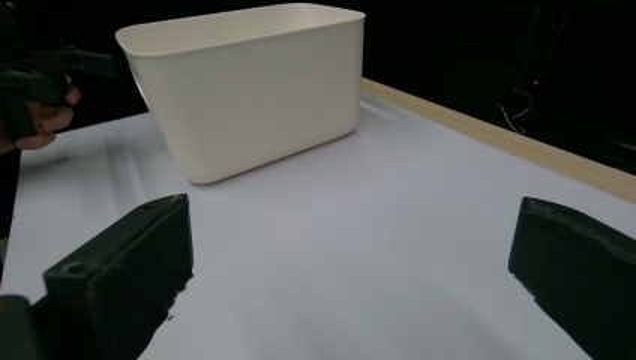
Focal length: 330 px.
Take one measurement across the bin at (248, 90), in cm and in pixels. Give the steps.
Physical size ≈ 24.0 cm
Edges: (148, 107), (361, 77)
Size in pixels = sqrt((361 - 148)^2 + (107 - 77)^2) = 215 px
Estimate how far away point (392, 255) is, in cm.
27.3
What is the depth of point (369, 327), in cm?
22.3
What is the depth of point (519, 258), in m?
0.082
